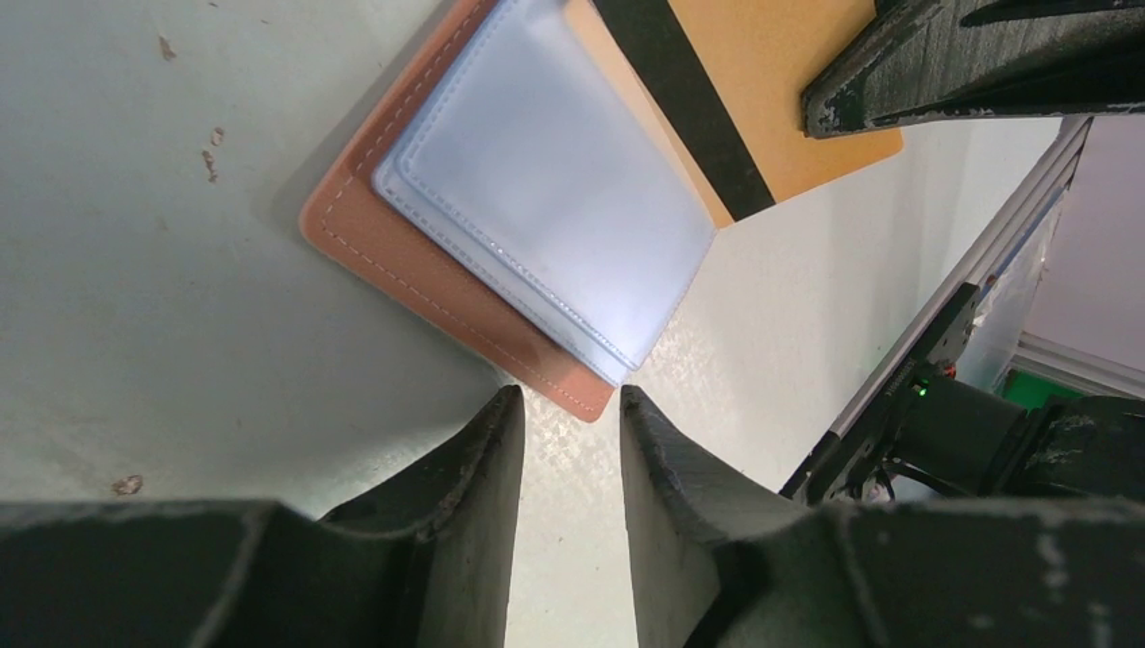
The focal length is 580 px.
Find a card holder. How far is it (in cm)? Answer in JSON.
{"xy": [527, 172], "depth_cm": 11.9}
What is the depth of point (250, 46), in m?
0.087
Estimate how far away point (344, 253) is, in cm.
10.3
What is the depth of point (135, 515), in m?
0.033
